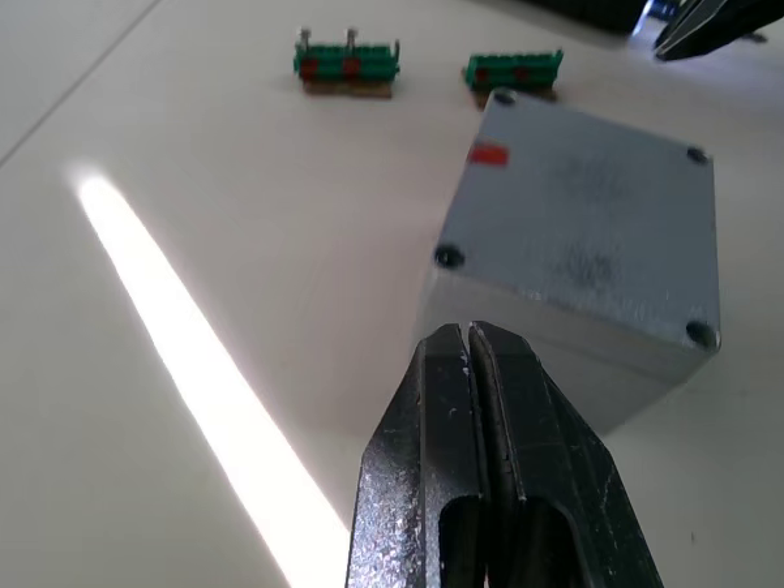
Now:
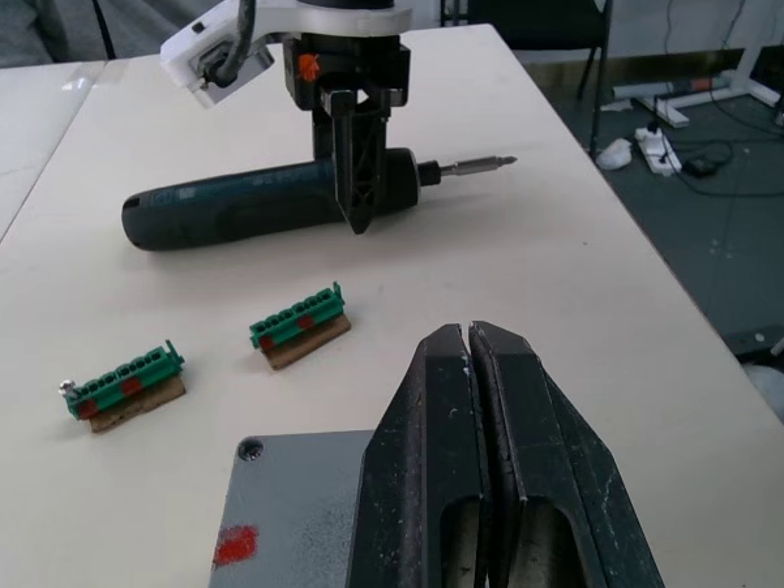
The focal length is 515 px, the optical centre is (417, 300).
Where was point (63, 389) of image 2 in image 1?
[300, 36]
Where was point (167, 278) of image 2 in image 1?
[387, 4]
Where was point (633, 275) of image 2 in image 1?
out of view
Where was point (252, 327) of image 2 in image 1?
[473, 57]
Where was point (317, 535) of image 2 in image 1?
[560, 174]
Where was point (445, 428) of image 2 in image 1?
on the gripper
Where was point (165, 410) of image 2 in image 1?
[370, 101]
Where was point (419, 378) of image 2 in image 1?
on the gripper
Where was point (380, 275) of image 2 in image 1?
[592, 71]
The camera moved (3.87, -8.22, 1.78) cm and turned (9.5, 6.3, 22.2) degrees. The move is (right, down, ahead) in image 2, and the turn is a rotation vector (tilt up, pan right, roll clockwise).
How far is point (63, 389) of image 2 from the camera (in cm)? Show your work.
Same point in image 1: (300, 36)
Lens distortion: small
Corrected for the turn = (300, 36) rotated by (-9.5, -6.3, -22.2) degrees = (174, 198)
Parallax in y = 198 - 389 = -191 px
Pixels from centre = 198 - 300 = -102 px
Depth = (focal length * move down - pixels from centre * move ahead) / parallax = (515 * (-8.22) - (-102) * 1.78) / (-191) = (-4233.3 - (-181.56)) / (-191) = -4051.74 / (-191) = 21.2 cm
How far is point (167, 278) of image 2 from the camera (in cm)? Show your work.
Same point in image 1: (387, 4)
Lens distortion: small
Corrected for the turn = (387, 4) rotated by (-9.5, -6.3, -22.2) degrees = (246, 143)
Parallax in y = 143 - 278 = -135 px
Pixels from centre = 143 - 300 = -157 px
Depth = (focal length * move down - pixels from centre * move ahead) / parallax = (515 * (-8.22) - (-157) * 1.78) / (-135) = (-4233.3 - (-279.46)) / (-135) = -3953.84 / (-135) = 29.3 cm
